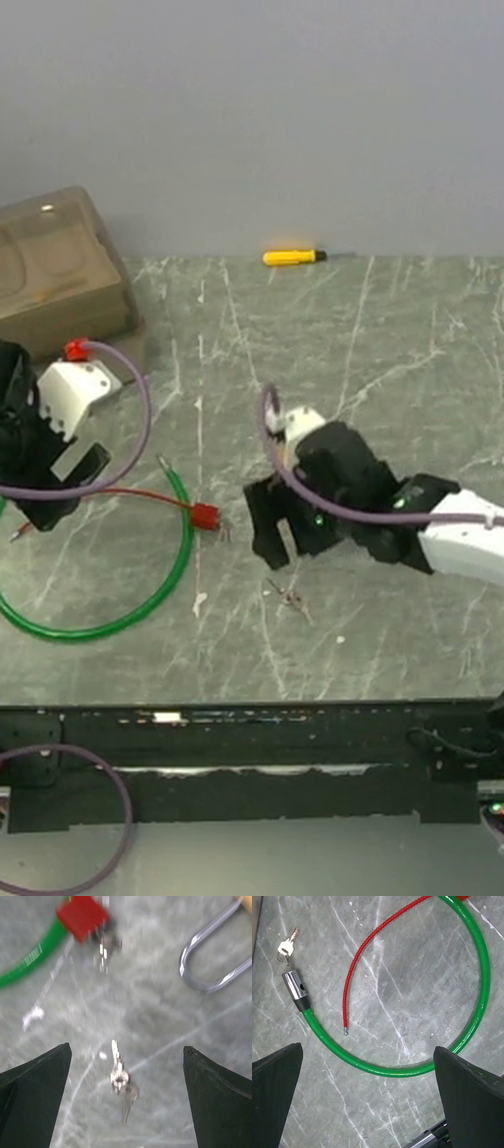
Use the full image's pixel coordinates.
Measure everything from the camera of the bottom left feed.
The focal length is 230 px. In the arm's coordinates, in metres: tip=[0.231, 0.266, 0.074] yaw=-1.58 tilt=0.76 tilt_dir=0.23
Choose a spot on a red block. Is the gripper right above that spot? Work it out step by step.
Red block: at (82, 916)
Where the gripper would land: (144, 1031)
Offset right in the picture ≈ -0.046 m
Offset up in the picture ≈ 0.098 m
Picture right, in the arm's axes = (cos(yaw), sin(yaw)) = (cos(-1.58), sin(-1.58)) = (-0.009, -1.000)
Picture up, in the arm's axes = (-sin(yaw), cos(yaw)) = (1.000, -0.009)
Move = offset right × picture right + offset up × picture up = -0.046 × (-0.009, -1.000) + 0.098 × (1.000, -0.009) = (0.098, 0.045) m
Target = tip + move = (0.231, 0.266) + (0.098, 0.045) = (0.329, 0.311) m
Distance to move = √(0.098² + 0.045²) = 0.108 m
Lined up (within 0.02 m)? 0.108 ≥ 0.02, so no
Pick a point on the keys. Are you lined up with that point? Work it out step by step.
Keys: at (120, 1079)
Where the gripper would land: (144, 1031)
Offset right in the picture ≈ -0.023 m
Offset up in the picture ≈ -0.049 m
Picture right, in the arm's axes = (cos(yaw), sin(yaw)) = (cos(-1.58), sin(-1.58)) = (-0.009, -1.000)
Picture up, in the arm's axes = (-sin(yaw), cos(yaw)) = (1.000, -0.009)
Move = offset right × picture right + offset up × picture up = -0.023 × (-0.009, -1.000) + (-0.049) × (1.000, -0.009) = (-0.049, 0.023) m
Target = tip + move = (0.231, 0.266) + (-0.049, 0.023) = (0.182, 0.289) m
Distance to move = √((-0.049)² + 0.023²) = 0.054 m
Lined up (within 0.02 m)? 0.054 ≥ 0.02, so no
